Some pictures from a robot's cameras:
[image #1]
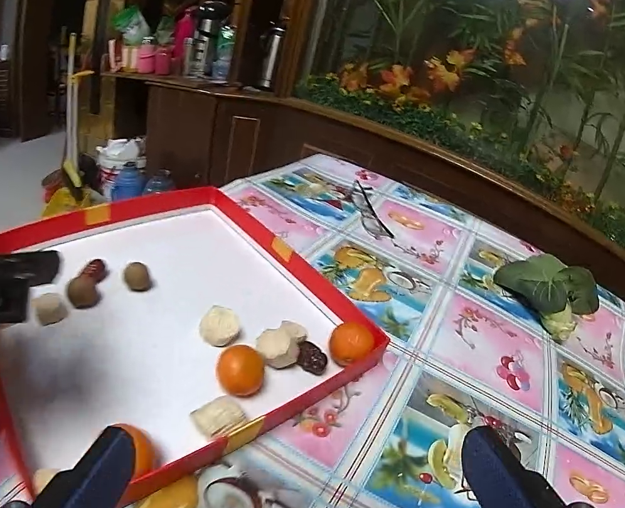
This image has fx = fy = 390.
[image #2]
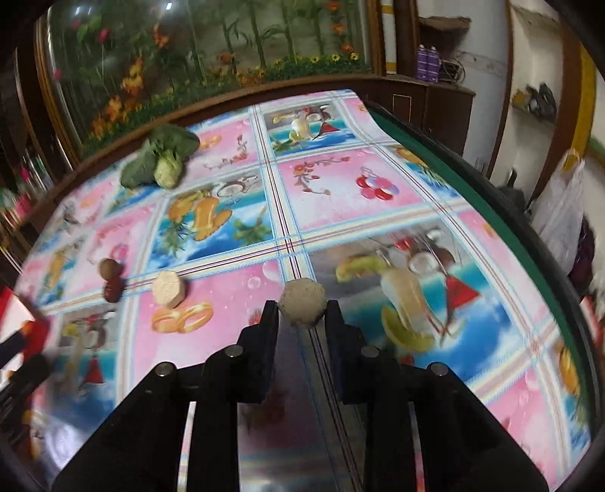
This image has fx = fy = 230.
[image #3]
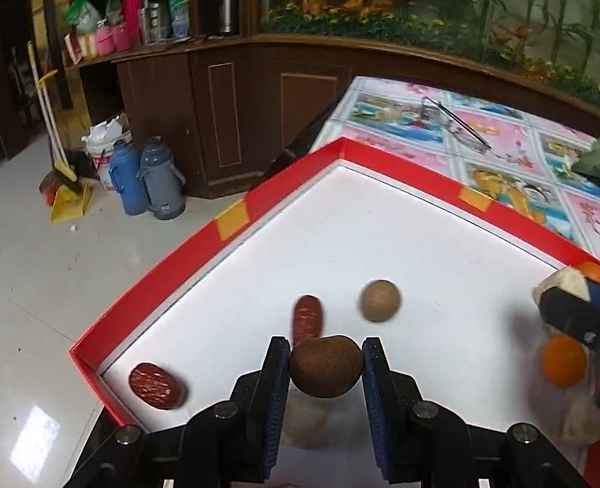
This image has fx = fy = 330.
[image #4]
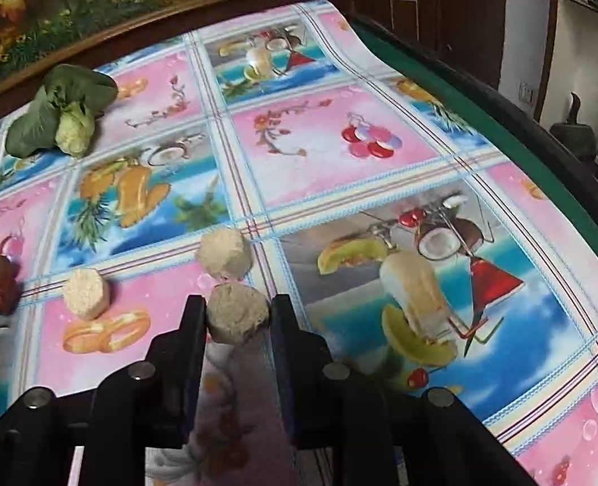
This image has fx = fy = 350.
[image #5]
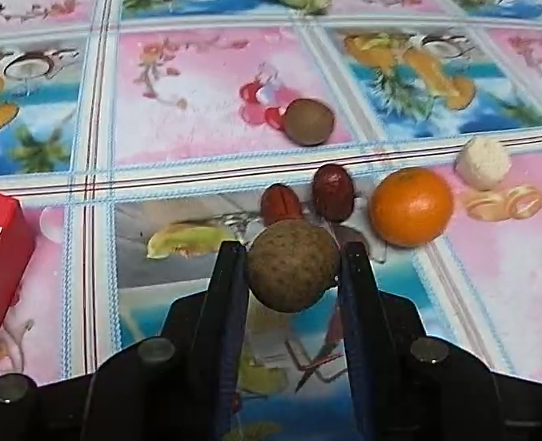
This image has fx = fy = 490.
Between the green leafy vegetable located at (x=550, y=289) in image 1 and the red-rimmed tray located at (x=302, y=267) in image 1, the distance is 28.9 cm.
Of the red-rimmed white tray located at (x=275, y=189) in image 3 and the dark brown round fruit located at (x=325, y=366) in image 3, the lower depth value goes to the dark brown round fruit.
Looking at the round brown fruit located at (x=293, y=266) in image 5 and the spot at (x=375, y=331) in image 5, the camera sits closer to the spot at (x=375, y=331) in image 5.
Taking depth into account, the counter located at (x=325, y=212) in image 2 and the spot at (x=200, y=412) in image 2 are 17.0 cm apart.
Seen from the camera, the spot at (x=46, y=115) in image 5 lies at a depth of 23.6 cm.
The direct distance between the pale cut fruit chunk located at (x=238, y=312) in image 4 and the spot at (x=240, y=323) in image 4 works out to 0.5 cm.
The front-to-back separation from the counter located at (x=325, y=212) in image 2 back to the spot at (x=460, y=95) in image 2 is 62.5 cm.
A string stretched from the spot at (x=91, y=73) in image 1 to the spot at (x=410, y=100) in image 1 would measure 146.3 cm.
